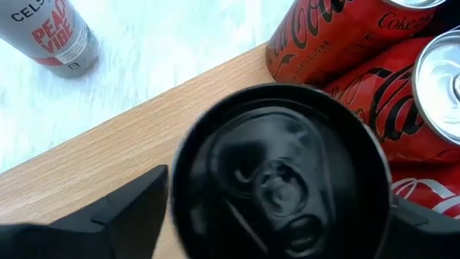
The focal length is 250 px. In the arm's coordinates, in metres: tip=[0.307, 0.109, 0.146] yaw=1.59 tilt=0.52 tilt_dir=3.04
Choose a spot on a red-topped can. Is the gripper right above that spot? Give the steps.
Red-topped can: pixel (402, 91)
Going straight down, the gripper lands at: (244, 179)
Gap right in the image ~ 0.071 m
Gap up in the image ~ 0.040 m
Image right, in the arm's axes = (cos(yaw), sin(yaw)) = (cos(1.59), sin(1.59)) = (-0.019, 1.000)
Image up, in the arm's axes = (-sin(yaw), cos(yaw)) = (-1.000, -0.019)
Move = gap right * image right + gap up * image up = 0.071 * (-0.019, 1.000) + 0.040 * (-1.000, -0.019) = (-0.041, 0.070) m
Target = tip + move = (0.307, 0.109) + (-0.041, 0.070) = (0.266, 0.179) m
Length of the move = sqrt((-0.041)**2 + 0.070**2) = 0.081 m
Lined up (within 0.02 m)? 0.081 >= 0.02, so no
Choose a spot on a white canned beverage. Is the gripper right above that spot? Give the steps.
White canned beverage: pixel (41, 25)
Going straight down, the gripper lands at: (244, 179)
Gap right in the image ~ -0.129 m
Gap up in the image ~ 0.101 m
Image right, in the arm's axes = (cos(yaw), sin(yaw)) = (cos(1.59), sin(1.59)) = (-0.019, 1.000)
Image up, in the arm's axes = (-sin(yaw), cos(yaw)) = (-1.000, -0.019)
Move = gap right * image right + gap up * image up = -0.129 * (-0.019, 1.000) + 0.101 * (-1.000, -0.019) = (-0.099, -0.131) m
Target = tip + move = (0.307, 0.109) + (-0.099, -0.131) = (0.208, -0.022) m
Length of the move = sqrt((-0.099)**2 + (-0.131)**2) = 0.164 m
Lined up (within 0.02 m)? 0.164 >= 0.02, so no
